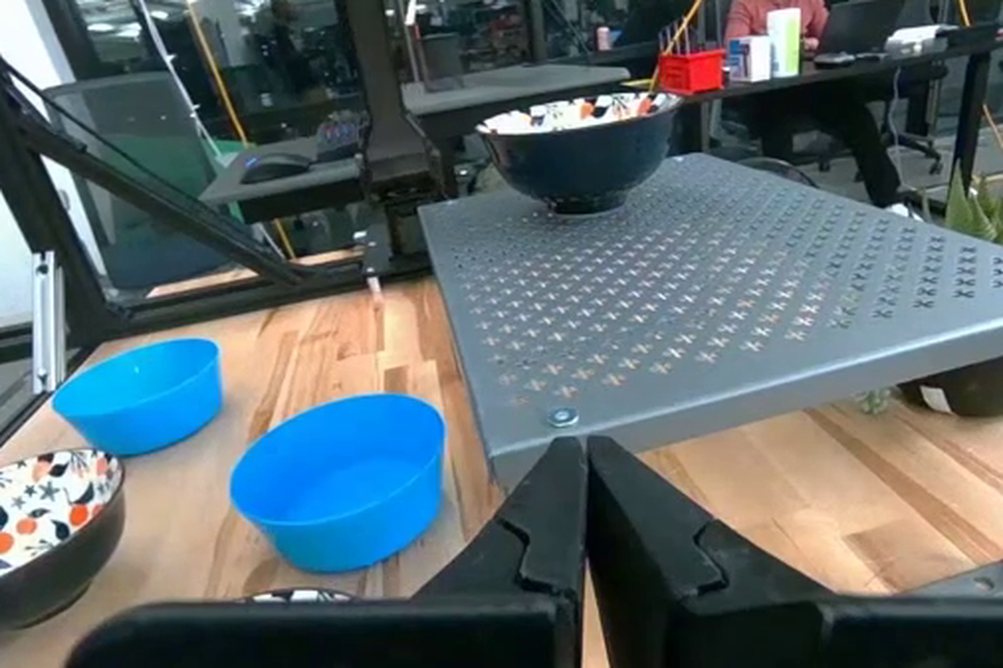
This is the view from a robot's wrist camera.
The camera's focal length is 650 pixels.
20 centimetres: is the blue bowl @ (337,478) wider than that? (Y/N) N
